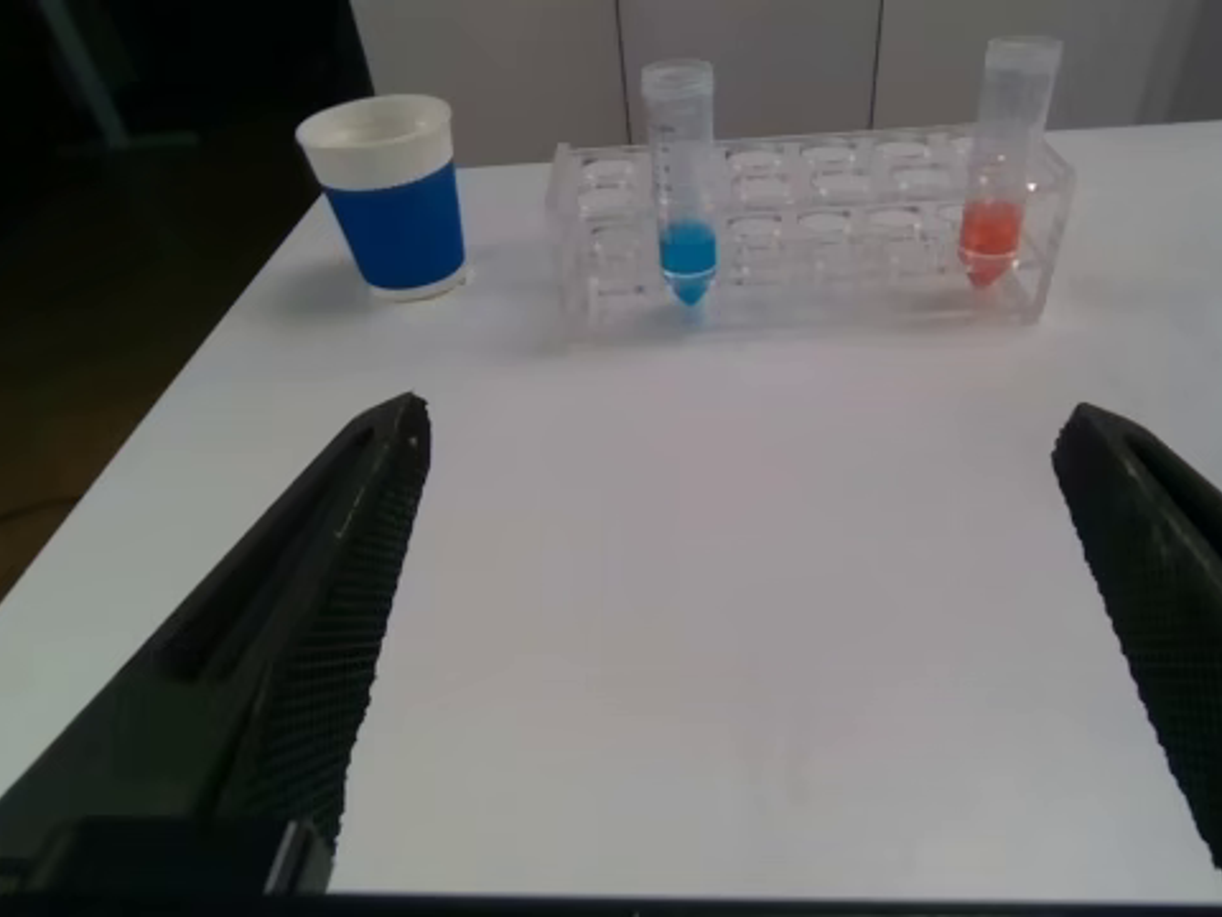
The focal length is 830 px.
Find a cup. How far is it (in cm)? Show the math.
Location: (400, 255)
Opposite edges: (370, 97), (391, 300)
Span in the image = √((391 − 370)² + (300 − 97)²) = 204 px
True span ≈ 10.9 cm
Distance = focal length × true span ÷ span in the image = 830 × 10.9 ÷ 204 = 44.3 cm
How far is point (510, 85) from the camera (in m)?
1.212
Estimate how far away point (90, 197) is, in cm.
265.6
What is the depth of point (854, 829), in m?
0.227
